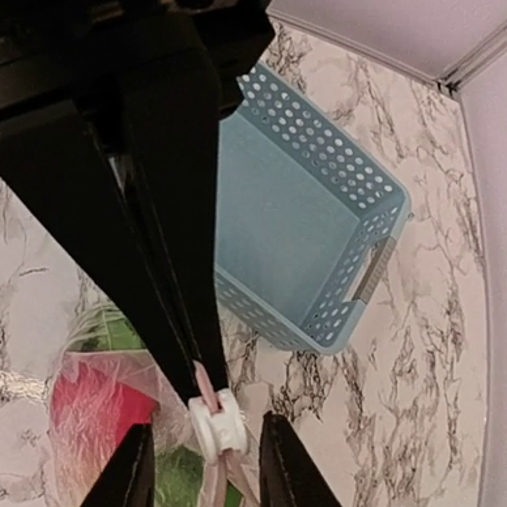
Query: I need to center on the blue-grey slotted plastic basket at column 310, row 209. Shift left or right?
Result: right
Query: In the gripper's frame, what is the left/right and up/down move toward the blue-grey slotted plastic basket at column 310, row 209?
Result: You'd move 5.1 inches right and 5.0 inches down.
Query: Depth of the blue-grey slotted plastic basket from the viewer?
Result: It's roughly 19.6 inches from the lens.
